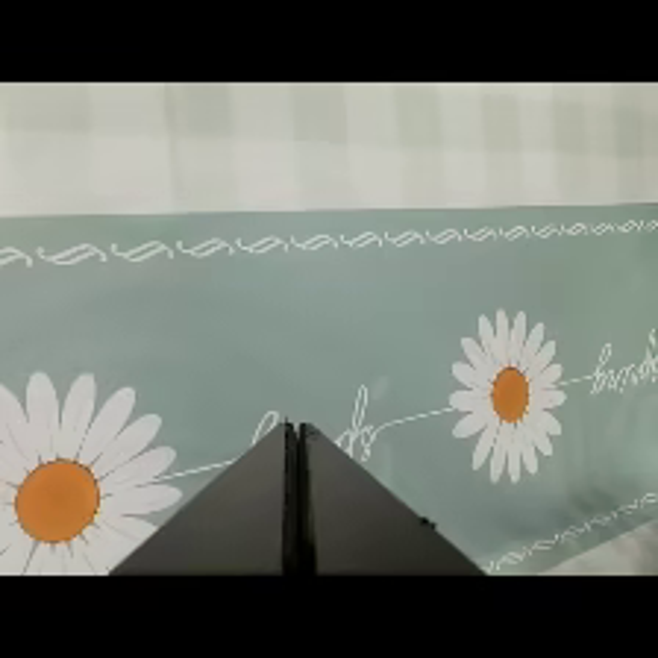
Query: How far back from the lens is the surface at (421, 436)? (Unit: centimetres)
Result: 44.9
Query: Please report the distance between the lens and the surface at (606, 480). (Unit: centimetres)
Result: 55.7
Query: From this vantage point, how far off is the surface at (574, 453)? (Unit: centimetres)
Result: 53.5
